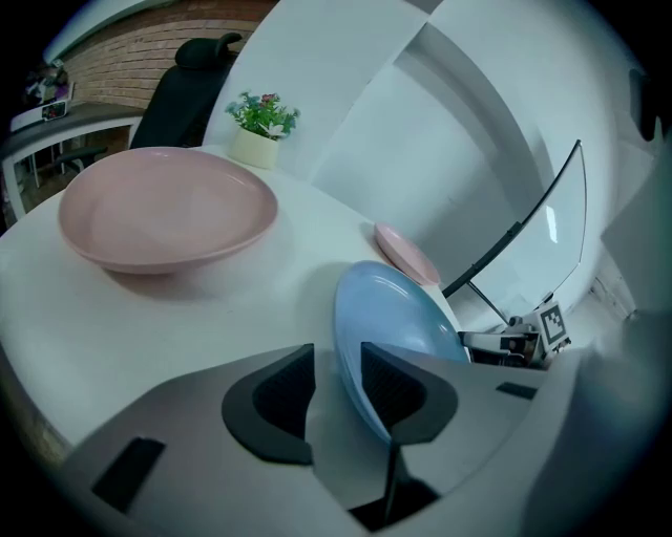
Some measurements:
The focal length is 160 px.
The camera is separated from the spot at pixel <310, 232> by 26.4 centimetres.
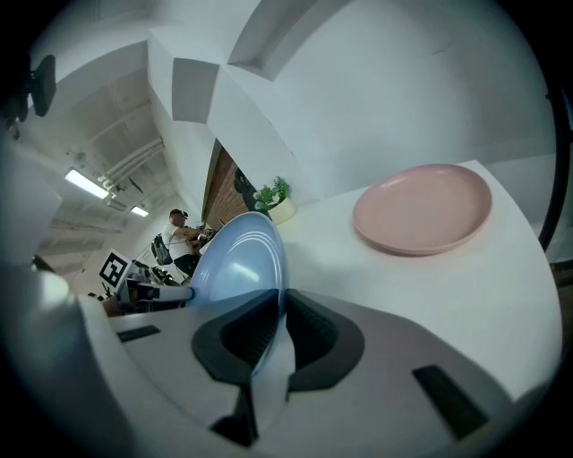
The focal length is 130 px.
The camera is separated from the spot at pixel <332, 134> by 38.8 centimetres.
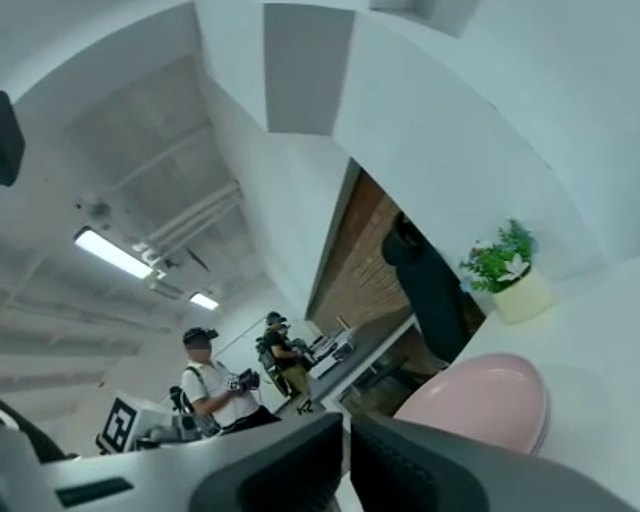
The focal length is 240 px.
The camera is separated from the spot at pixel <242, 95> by 79.4 centimetres.
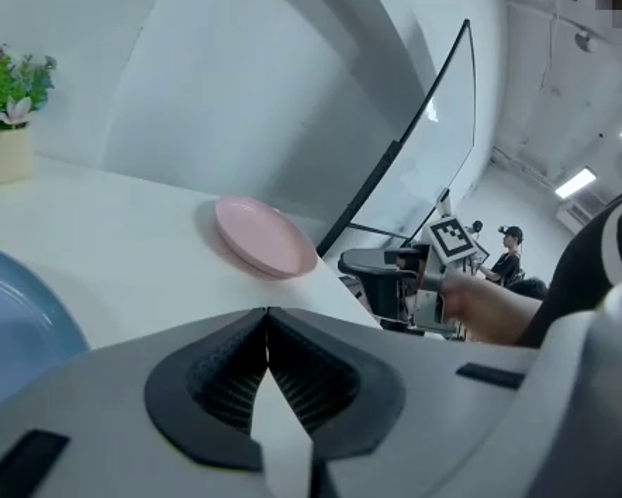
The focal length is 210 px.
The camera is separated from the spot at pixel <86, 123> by 18.9 centimetres.
